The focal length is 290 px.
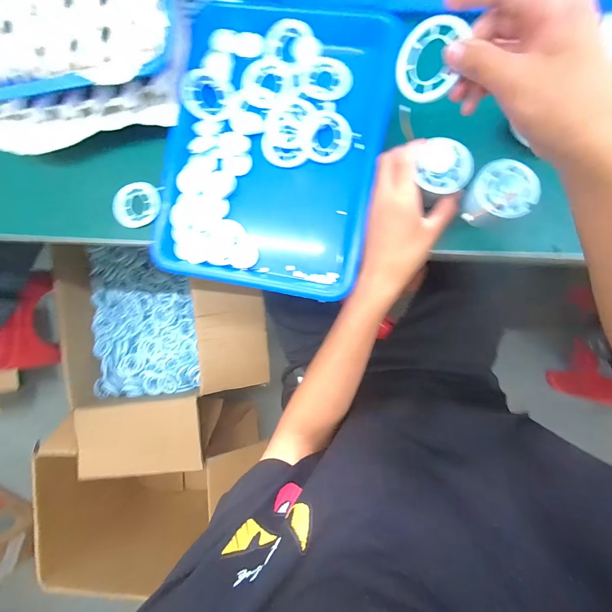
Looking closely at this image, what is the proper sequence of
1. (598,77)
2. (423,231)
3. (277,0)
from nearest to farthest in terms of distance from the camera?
(598,77) < (423,231) < (277,0)

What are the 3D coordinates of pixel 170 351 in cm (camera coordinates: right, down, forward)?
(-40.9, 13.8, 86.6)

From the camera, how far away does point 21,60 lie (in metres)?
0.324

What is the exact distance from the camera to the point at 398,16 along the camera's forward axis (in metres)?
0.329

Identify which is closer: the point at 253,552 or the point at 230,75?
the point at 253,552

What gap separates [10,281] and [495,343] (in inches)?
44.25

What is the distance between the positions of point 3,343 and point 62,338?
189 millimetres

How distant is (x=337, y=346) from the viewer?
34.1 centimetres

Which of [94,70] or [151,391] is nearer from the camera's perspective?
[94,70]

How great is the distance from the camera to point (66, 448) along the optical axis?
2.762 ft

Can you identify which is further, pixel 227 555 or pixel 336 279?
pixel 336 279

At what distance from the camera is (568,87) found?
7.47 inches

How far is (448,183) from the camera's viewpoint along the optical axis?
0.979 ft

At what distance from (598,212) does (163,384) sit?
94.0cm

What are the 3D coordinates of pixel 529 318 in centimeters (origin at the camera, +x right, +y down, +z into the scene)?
(77.3, 4.2, 99.3)

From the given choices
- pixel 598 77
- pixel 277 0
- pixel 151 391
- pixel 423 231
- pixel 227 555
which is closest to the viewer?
pixel 598 77

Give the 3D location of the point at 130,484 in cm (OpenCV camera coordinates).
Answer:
(-63.0, 64.2, 103.3)

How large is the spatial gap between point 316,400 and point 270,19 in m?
0.471

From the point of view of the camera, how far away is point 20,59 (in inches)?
12.74

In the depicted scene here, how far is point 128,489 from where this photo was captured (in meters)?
1.031

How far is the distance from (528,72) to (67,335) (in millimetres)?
983

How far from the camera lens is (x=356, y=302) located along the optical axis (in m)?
0.328

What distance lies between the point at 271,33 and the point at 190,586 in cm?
56.3
